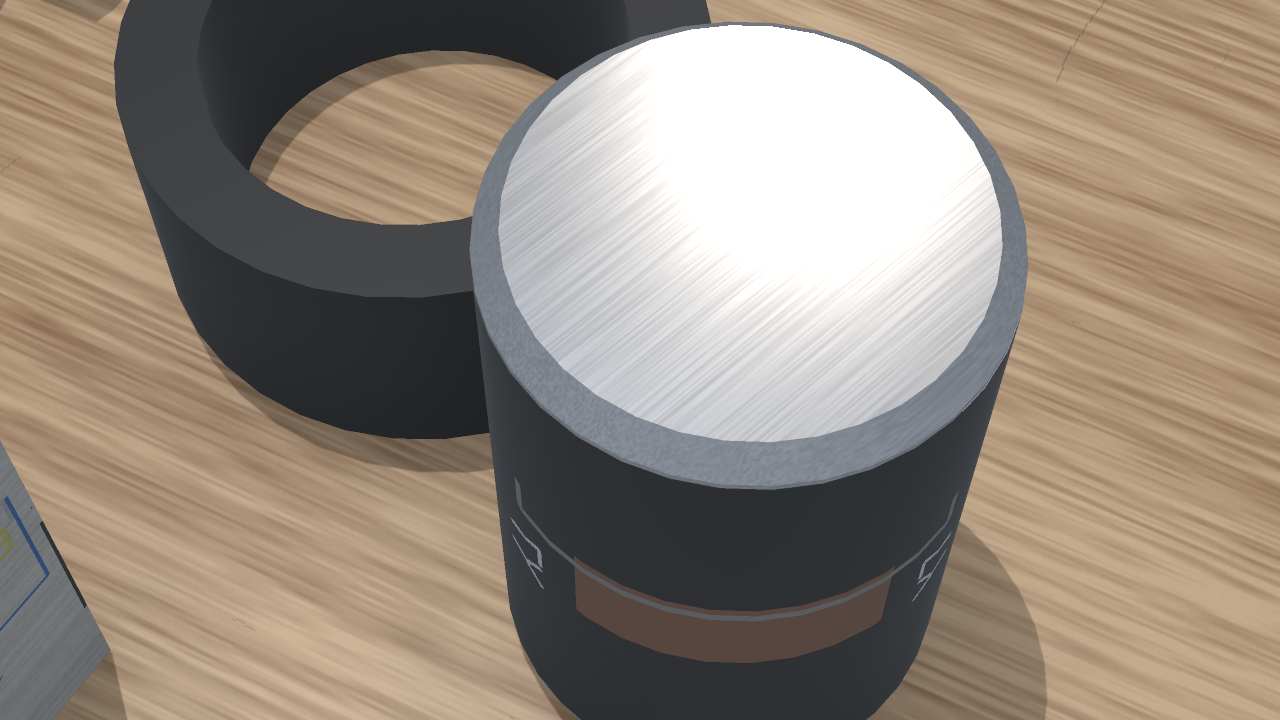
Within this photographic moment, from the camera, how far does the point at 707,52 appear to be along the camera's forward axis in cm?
29.3

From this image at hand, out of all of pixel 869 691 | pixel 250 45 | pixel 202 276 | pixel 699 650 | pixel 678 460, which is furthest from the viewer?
pixel 250 45

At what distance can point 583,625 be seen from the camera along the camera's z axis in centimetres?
31.9

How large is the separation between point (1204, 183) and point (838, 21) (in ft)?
0.27

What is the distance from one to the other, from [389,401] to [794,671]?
97 mm

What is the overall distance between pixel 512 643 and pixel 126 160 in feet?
0.42

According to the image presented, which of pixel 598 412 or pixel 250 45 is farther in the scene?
pixel 250 45

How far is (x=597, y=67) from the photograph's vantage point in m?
0.29

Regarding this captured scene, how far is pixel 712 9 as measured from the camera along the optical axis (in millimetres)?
439

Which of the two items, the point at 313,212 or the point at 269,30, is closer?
the point at 313,212

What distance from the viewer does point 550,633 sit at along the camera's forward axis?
0.33 metres

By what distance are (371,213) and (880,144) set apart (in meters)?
0.15

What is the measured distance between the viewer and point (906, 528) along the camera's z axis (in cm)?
29.0

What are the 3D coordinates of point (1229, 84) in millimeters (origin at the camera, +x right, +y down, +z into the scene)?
(119, -56, 430)

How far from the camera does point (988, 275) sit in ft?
0.90

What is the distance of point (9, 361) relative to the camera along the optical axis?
0.40 m

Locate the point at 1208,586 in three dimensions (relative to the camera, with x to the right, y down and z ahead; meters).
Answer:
(0.100, 0.040, 0.373)
